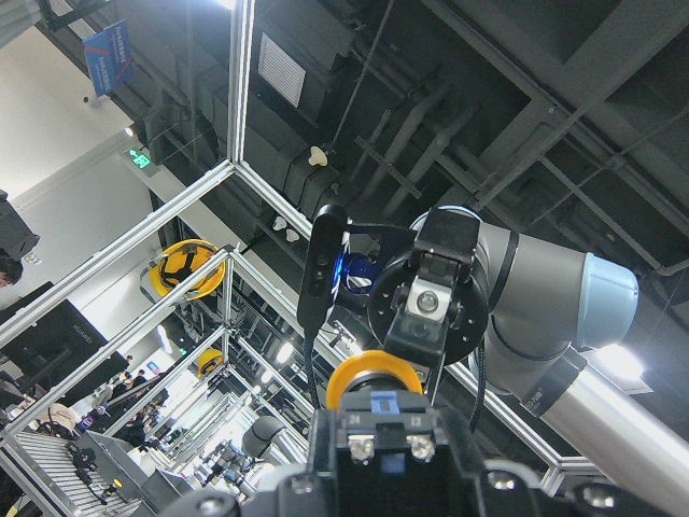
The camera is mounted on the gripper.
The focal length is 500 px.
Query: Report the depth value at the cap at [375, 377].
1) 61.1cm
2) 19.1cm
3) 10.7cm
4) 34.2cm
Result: 2
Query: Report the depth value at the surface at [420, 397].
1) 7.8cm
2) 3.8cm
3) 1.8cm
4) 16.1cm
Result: 4
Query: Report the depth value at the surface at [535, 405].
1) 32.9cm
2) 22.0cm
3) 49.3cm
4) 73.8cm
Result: 3
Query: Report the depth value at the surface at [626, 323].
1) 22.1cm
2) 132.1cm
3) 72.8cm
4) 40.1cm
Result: 4
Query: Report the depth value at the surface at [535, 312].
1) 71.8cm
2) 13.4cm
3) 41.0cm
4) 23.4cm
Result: 3
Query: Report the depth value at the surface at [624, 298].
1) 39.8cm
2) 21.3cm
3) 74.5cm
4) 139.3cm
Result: 1
